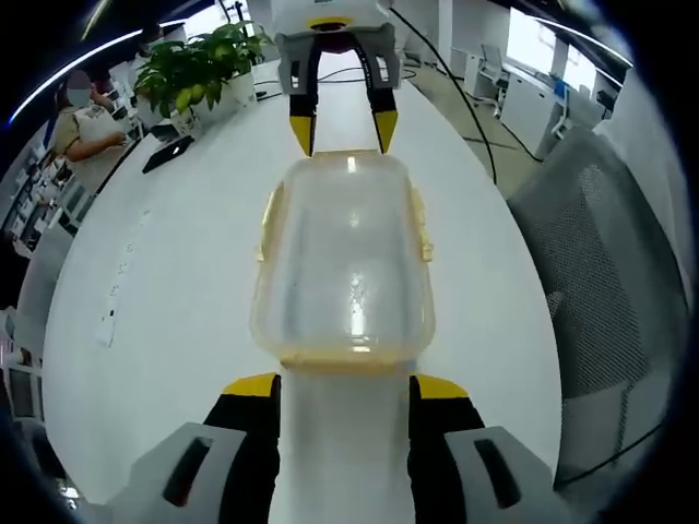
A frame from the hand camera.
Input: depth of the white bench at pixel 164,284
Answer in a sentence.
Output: From the look of it, the white bench at pixel 164,284 is 9.0 inches from the camera.
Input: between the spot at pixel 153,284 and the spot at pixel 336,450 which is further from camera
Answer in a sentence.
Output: When the spot at pixel 153,284 and the spot at pixel 336,450 are compared by camera distance, the farther is the spot at pixel 153,284.
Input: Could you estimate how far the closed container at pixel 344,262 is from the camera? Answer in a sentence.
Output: The scene depth at the closed container at pixel 344,262 is 8.8 inches.
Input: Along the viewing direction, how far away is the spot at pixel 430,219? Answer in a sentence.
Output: The distance between the camera and the spot at pixel 430,219 comes out to 9.5 inches.
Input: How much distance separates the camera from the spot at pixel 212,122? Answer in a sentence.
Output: The scene depth at the spot at pixel 212,122 is 18.4 inches.
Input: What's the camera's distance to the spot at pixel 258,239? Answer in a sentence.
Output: The distance between the lens and the spot at pixel 258,239 is 9.7 inches.
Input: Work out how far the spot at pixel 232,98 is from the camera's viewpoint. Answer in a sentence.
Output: The camera is separated from the spot at pixel 232,98 by 16.9 inches.
